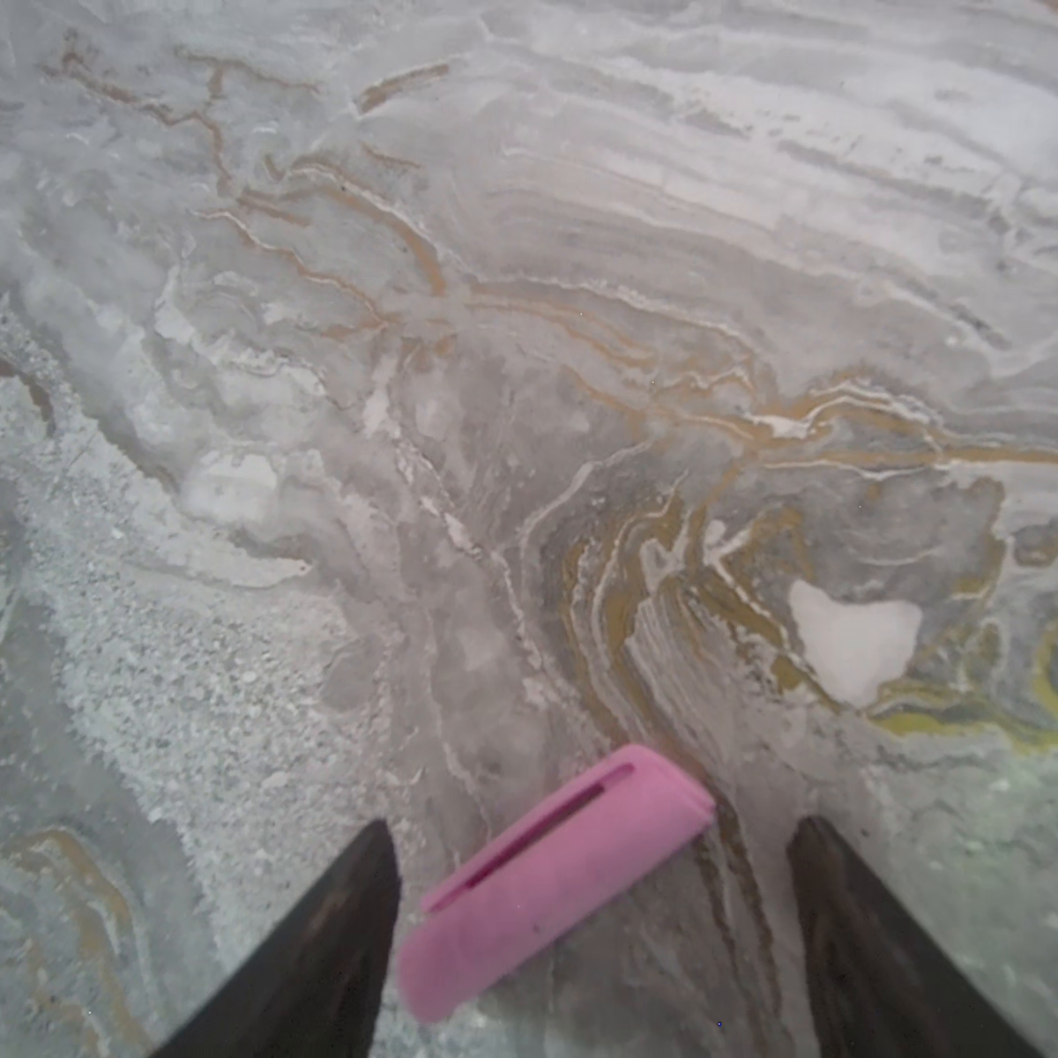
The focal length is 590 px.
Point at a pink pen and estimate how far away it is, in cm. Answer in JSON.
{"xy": [623, 817], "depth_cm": 9.6}
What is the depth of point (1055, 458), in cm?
9.9
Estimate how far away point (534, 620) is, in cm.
11.3
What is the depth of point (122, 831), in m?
0.12
